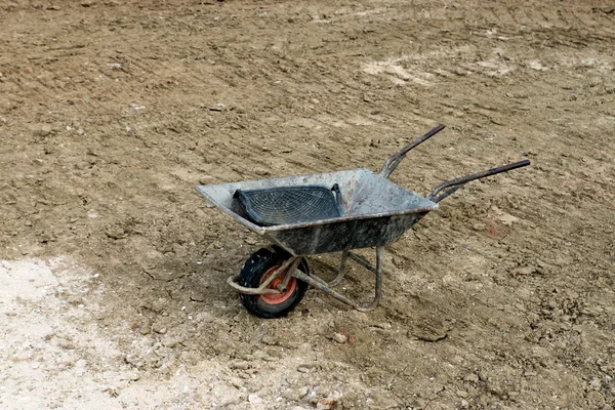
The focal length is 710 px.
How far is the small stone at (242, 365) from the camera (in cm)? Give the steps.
Endpoints: (230, 365), (251, 365)
Real size ≈ 11.9 cm
Size in the image = 251 − 230 = 21 px
Depth = focal length × real size ÷ size in the image = 710 × 11.9 ÷ 21 = 402.3 cm
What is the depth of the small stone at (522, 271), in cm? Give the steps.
Endpoints: (509, 272), (536, 269)
Real size ≈ 19.4 cm
Size in the image = √((536 − 509)² + (272 − 269)²) = 27 px
Depth = focal length × real size ÷ size in the image = 710 × 19.4 ÷ 27 = 510.1 cm
